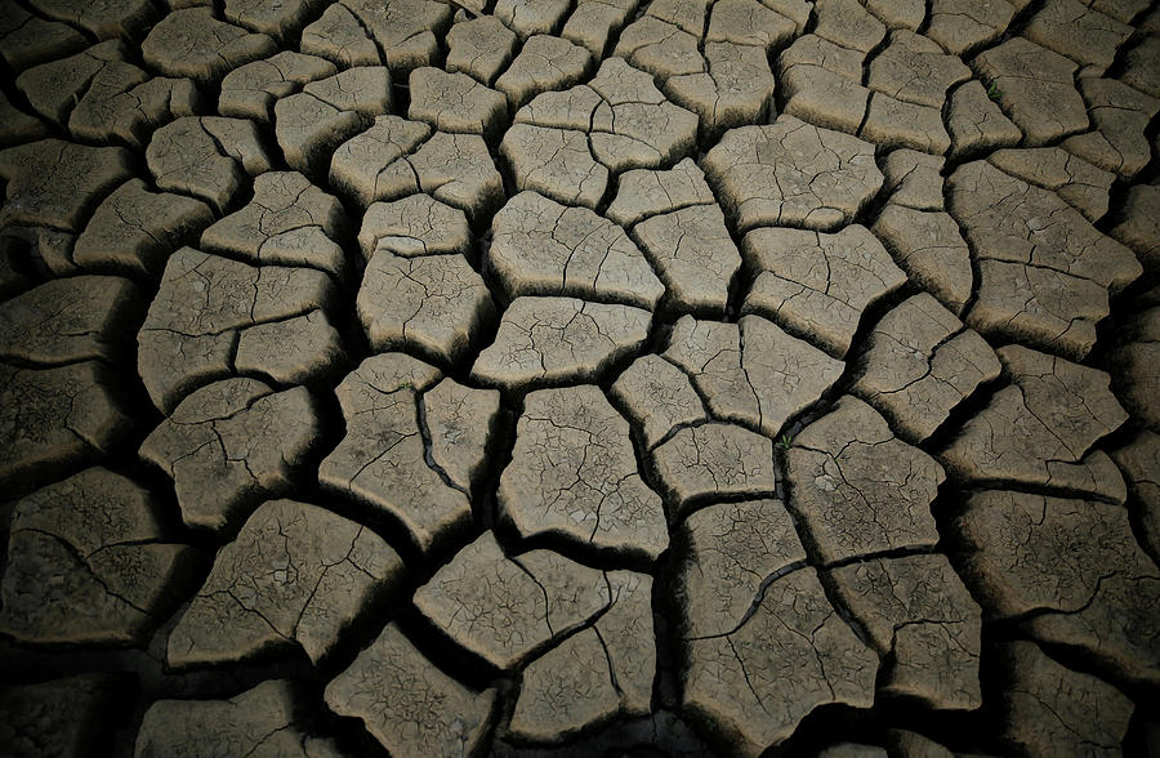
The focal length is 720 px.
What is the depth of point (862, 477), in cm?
73.1
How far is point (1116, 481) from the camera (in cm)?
73.1
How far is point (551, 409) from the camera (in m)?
0.753
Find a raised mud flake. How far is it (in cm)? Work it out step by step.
Location: (284, 585)
Edges: (170, 645), (382, 539)
Size in pixels = √((382 - 170)² + (645 - 539)²) = 237 px
True size ≈ 21.0 cm
Distance from the camera = focal length × true size / size in pixels = 720 × 21.0 / 237 = 63.8 cm
